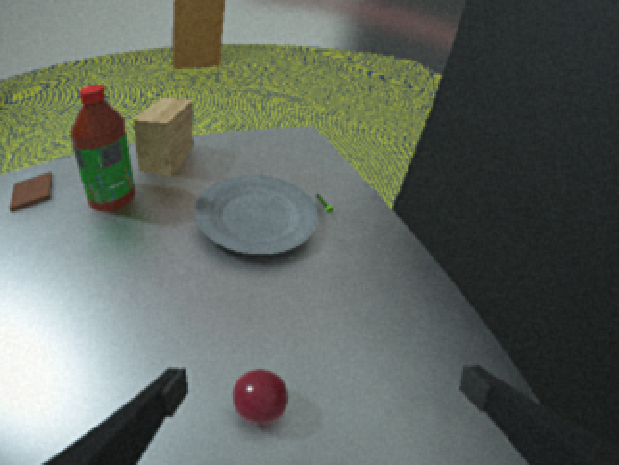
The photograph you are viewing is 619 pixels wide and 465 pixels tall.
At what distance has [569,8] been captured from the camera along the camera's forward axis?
36.8 cm

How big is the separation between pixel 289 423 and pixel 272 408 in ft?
0.13

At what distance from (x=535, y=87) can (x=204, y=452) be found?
2.368ft

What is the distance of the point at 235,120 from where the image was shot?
220.4cm

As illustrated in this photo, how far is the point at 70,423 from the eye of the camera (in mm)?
188

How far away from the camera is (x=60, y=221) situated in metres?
0.34

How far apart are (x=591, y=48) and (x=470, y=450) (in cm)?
61.7

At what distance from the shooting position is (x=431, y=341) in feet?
1.03

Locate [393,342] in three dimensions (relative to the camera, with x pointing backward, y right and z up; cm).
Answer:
(-30.7, 8.2, -10.6)

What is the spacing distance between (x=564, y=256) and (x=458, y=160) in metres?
0.32

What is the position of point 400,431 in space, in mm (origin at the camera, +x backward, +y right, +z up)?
(-240, 78, -166)

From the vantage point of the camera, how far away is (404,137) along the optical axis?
248.9cm

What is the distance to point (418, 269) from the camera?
0.39 m

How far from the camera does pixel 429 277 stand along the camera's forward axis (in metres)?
0.38
